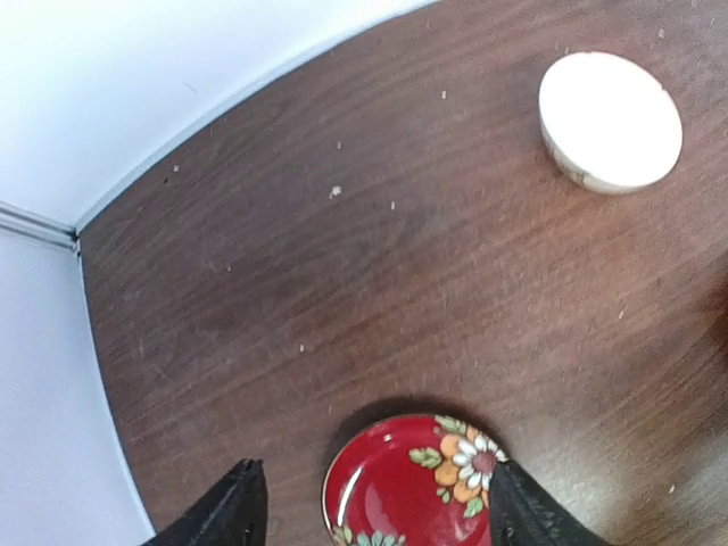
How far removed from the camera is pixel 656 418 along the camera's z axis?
0.238 meters

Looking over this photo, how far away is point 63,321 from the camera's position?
40.1 cm

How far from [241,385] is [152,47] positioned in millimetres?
356

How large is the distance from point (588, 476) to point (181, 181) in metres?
0.499

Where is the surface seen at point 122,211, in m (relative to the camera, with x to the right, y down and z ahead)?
(-0.324, -0.095, 0.416)

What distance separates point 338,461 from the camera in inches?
10.99

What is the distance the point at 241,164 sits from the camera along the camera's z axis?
373 mm

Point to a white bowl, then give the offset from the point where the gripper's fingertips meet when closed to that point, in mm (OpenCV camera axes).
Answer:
[611,122], offset (172, -171, 132)

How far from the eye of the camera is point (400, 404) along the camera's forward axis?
0.963 ft

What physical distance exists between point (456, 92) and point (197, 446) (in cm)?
42.8

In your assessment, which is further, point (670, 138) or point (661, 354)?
point (661, 354)

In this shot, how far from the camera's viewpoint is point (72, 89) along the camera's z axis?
28.4 cm

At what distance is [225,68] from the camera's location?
36.9 centimetres

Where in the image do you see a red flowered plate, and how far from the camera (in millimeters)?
(415,484), 272 millimeters

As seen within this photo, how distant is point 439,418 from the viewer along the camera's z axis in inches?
10.56

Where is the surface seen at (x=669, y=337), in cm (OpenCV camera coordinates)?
(24.1, 4.3, 24.7)

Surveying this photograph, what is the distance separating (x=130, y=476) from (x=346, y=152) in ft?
1.431

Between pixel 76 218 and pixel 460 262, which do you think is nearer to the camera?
pixel 460 262
